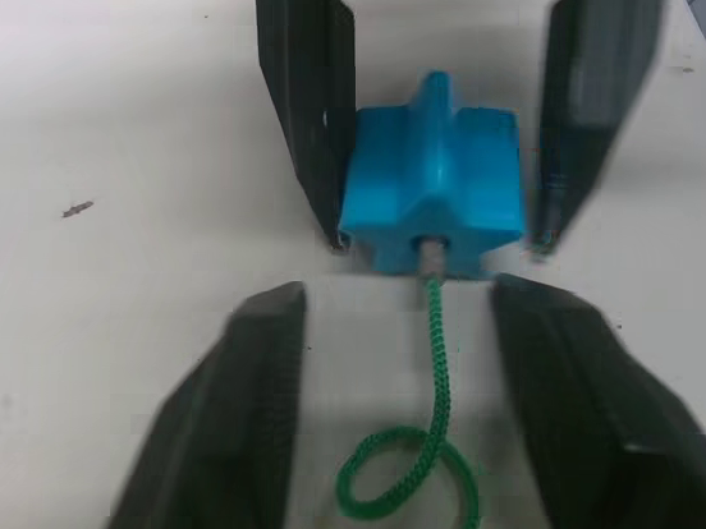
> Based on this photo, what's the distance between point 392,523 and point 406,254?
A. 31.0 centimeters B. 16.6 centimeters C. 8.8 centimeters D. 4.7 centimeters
D.
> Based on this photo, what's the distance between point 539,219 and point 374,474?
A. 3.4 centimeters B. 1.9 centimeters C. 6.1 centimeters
C.
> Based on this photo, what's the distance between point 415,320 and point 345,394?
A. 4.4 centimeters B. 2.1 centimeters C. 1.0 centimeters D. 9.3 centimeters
B.
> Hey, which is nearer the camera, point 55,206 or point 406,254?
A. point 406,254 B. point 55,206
A.
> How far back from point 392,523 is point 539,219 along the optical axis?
2.2 centimeters
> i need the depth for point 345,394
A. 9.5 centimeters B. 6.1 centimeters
A.
